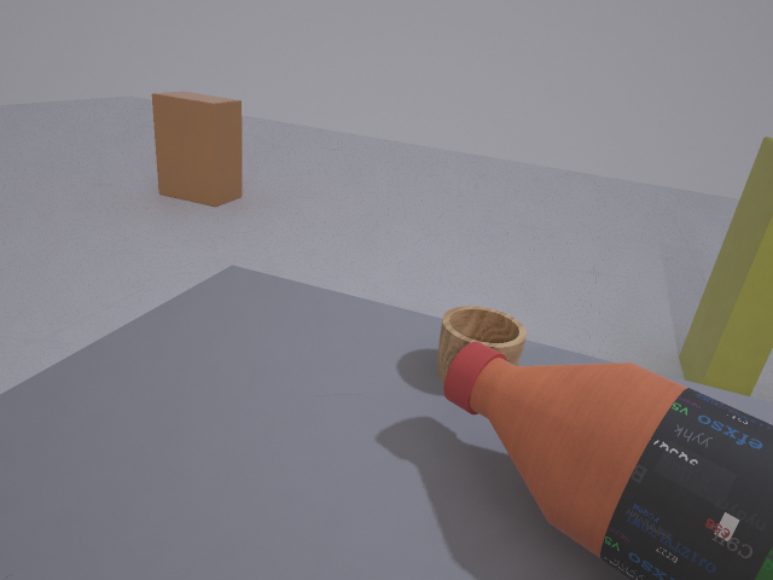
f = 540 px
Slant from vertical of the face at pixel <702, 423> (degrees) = 76 degrees
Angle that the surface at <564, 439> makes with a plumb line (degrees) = 25 degrees
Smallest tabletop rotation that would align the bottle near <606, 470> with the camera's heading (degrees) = 49 degrees
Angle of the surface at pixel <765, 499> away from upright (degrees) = 53 degrees
